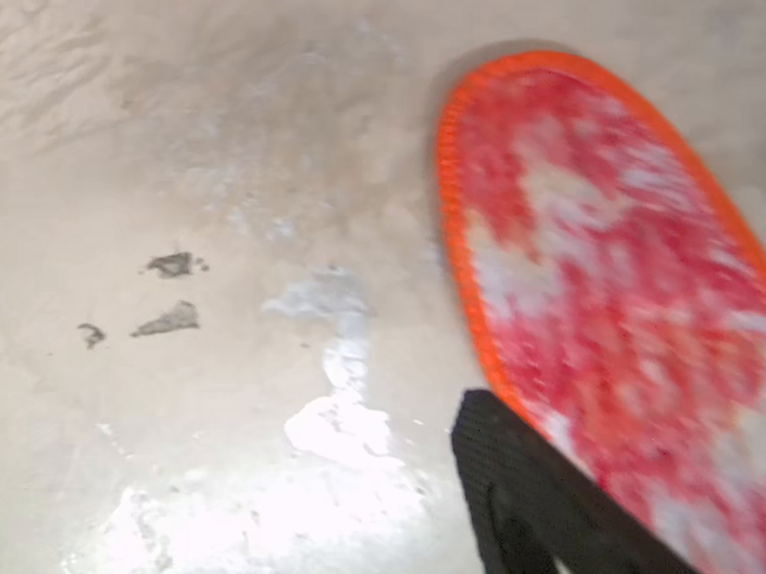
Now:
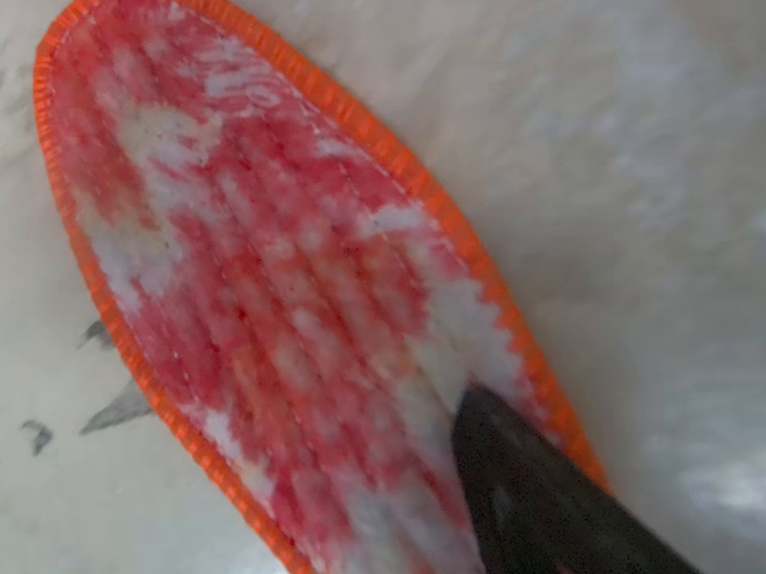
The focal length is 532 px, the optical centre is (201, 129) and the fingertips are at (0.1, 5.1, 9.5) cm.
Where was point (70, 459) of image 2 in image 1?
[117, 354]
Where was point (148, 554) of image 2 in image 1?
[171, 426]
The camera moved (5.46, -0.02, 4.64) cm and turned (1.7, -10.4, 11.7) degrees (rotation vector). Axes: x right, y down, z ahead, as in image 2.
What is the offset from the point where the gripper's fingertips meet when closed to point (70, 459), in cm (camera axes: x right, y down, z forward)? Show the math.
Match in image 1: (117, 354)
Lens distortion: small
Corrected for the turn = (117, 354) rotated by (-1.7, 10.4, -11.7) degrees = (262, 374)
Shift in x = 262 - 70 = 192 px
Pixels from centre = 262 - 201 = 61 px
Depth = (focal length * move right - pixels from centre * move ahead) / shift = (532 * 5.46 - 61 * 4.64) / 192 = (2904.72 - 283.04) / 192 = 2621.68 / 192 = 13.7 cm
Right of the camera ~ -3.3 cm
Down from the camera ~ 8.0 cm
From the fingertips = (right, down, depth) - fingertips = (-3.3, 8.0, 13.7) - (0.1, 5.1, 9.5) = (-3.4, 2.9, 4.2) cm
Would closing now pinch that exact spot? no
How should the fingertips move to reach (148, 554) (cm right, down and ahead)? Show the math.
Match in image 1: (171, 426)
Lens distortion: small
Corrected for the turn = (171, 426) rotated by (-1.7, 10.4, -11.7) degrees = (333, 442)
Shift in x = 333 - 148 = 185 px
Pixels from centre = 333 - 201 = 132 px
Depth = (focal length * move right - pixels from centre * move ahead) / shift = (532 * 5.46 - 132 * 4.64) / 185 = (2904.72 - 612.48) / 185 = 2292.24 / 185 = 12.4 cm
Right of the camera ~ -1.2 cm
Down from the camera ~ 9.3 cm
From the fingertips = (right, down, depth) - fingertips = (-1.2, 9.3, 12.4) - (0.1, 5.1, 9.5) = (-1.3, 4.2, 2.9) cm
Would closing now pinch that exact spot? no
